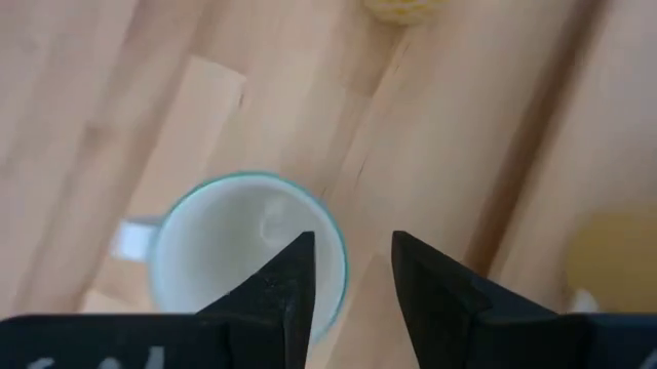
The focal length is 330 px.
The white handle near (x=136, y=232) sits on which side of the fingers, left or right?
left
